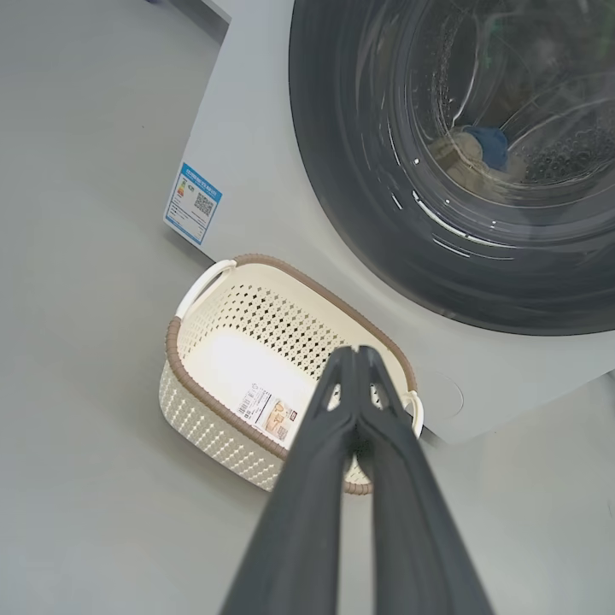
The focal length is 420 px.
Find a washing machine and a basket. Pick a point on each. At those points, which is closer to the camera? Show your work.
Washing machine: at (569, 178), depth ~ 44.1 cm
Basket: at (261, 323), depth ~ 58.6 cm
Comparison: 44.1 < 58.6
Closer to the camera: washing machine
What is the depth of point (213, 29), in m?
1.15
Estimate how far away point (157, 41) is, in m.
0.96
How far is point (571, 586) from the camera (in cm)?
67.0
